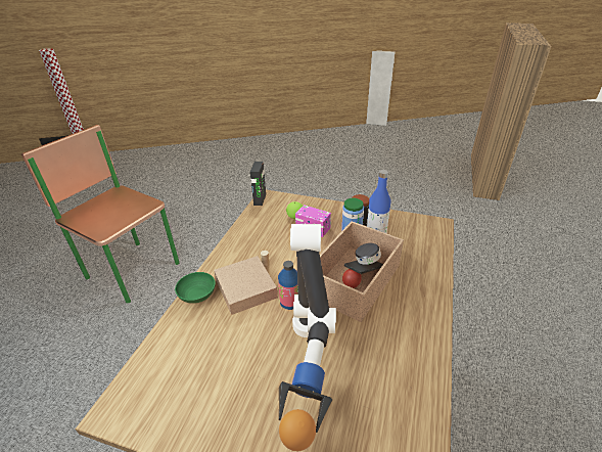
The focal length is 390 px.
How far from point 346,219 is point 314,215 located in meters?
0.138

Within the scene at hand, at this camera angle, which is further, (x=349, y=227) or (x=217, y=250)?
(x=217, y=250)

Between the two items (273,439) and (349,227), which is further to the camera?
(349,227)

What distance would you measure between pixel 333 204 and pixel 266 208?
0.296 meters

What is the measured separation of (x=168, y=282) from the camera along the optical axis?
239.3 cm

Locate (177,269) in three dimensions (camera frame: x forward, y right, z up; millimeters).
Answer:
(2486, -784, -276)

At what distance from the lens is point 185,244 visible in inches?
105.55

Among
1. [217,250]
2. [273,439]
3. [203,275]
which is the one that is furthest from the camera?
[217,250]

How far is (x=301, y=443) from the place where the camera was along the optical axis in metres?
0.798

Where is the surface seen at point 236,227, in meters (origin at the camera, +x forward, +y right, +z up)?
(1.591, -0.262, -0.007)

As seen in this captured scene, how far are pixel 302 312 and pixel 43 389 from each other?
1.515 meters

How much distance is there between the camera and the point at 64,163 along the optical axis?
6.899 feet

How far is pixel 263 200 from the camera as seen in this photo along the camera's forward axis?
1.726 m

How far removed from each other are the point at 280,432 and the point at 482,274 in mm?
1958

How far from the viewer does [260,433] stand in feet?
3.065

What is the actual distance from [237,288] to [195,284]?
0.564ft

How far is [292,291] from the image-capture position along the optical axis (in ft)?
3.908

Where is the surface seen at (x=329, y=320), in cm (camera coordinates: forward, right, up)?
(101.1, 7.4, -24.6)

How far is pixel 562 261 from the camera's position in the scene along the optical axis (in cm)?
246.5

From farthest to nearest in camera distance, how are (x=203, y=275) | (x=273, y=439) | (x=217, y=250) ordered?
(x=217, y=250) → (x=203, y=275) → (x=273, y=439)

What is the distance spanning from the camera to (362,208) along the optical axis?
143.0 centimetres

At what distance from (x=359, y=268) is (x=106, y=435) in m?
0.820
